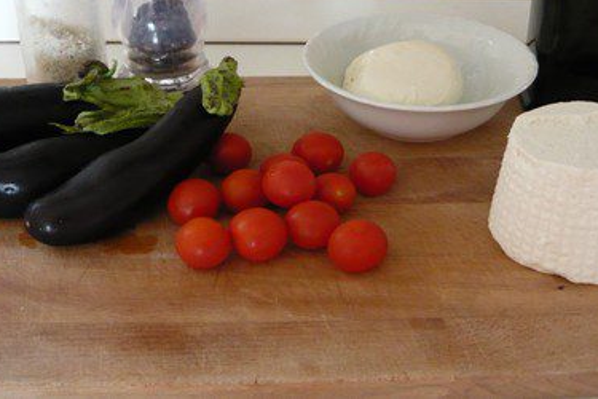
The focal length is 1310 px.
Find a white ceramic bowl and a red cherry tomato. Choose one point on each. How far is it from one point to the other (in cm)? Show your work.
White ceramic bowl: pixel (456, 35), depth ≈ 84.9 cm
Red cherry tomato: pixel (358, 246), depth ≈ 67.6 cm
Difference across the image ≈ 13.3 cm
Depth difference = 84.9 - 67.6 = 17.3 cm
Distance = sqrt(difference across the image^2 + depth difference^2) = sqrt(13.3^2 + 17.3^2) = 21.8 cm
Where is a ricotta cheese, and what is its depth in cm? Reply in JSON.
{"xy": [578, 193], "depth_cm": 66.5}
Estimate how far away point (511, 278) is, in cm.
68.2
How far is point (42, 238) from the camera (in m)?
0.69
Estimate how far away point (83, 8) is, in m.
0.81
